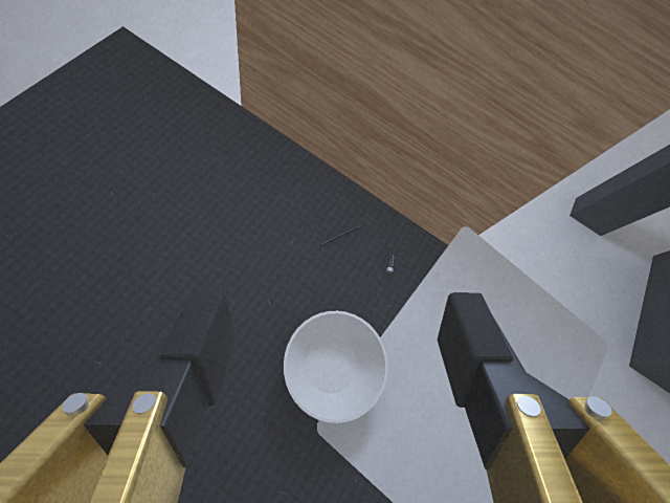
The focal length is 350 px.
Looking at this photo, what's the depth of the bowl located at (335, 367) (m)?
I'd say 0.418 m.
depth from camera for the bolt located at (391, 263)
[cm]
Maybe 47.8 cm.
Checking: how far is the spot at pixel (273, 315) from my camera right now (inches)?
Maybe 16.9 in.
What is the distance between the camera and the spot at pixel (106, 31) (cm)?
Maybe 127.2 cm.
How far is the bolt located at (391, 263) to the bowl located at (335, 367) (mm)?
About 156 mm apart.
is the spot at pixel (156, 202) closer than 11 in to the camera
no
